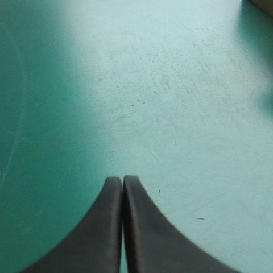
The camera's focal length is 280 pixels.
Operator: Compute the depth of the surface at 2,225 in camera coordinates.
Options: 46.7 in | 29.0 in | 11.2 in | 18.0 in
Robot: 11.2 in
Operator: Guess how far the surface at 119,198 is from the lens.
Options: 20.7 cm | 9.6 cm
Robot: 9.6 cm
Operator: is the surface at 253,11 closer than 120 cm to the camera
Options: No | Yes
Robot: Yes
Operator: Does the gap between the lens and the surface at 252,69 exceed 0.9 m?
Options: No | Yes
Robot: No
